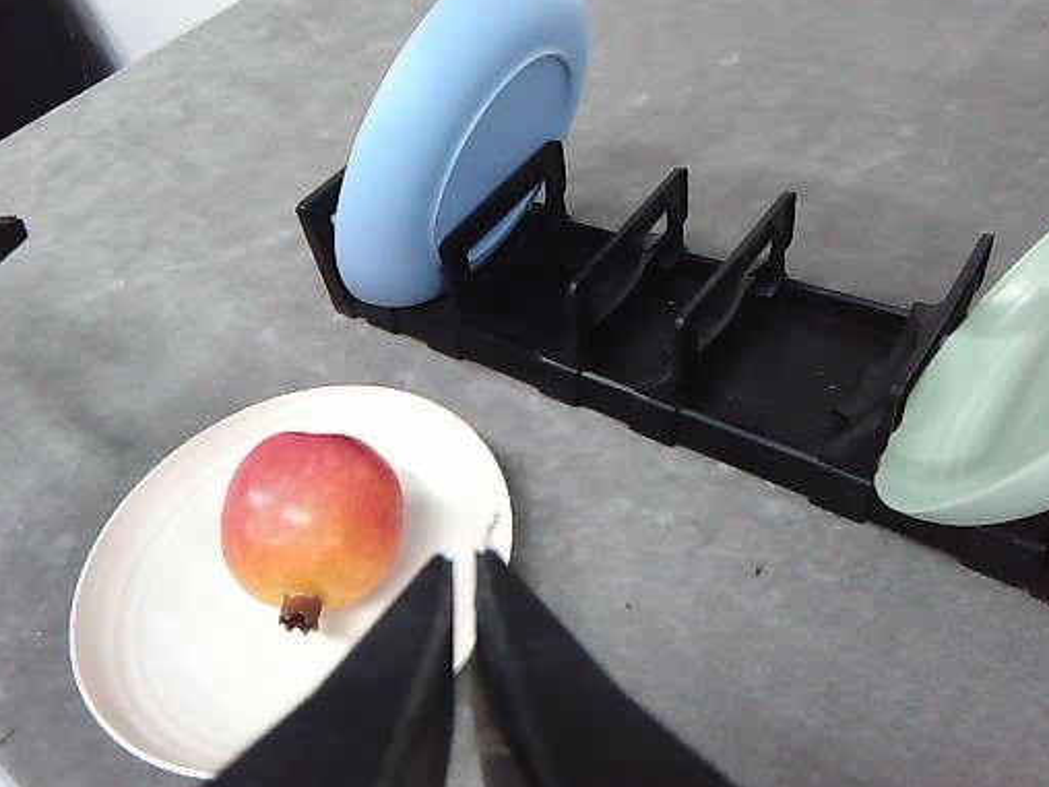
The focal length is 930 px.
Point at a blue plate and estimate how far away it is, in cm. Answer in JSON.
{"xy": [482, 83], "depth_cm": 42.3}
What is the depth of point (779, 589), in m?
0.383
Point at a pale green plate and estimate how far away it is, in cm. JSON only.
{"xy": [977, 393], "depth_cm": 39.0}
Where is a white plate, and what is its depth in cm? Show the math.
Position in the image: (188, 668)
Endpoints: (73, 658), (499, 475)
Span in the image = sqrt((499 - 73)**2 + (658 - 475)**2) = 464 px
True span ~ 19.9 cm
Distance = focal length * true span / span in the image = 930 * 19.9 / 464 = 39.9 cm
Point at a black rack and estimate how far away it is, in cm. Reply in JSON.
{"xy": [725, 358], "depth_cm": 47.2}
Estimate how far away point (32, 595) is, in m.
0.462
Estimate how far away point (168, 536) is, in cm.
45.1
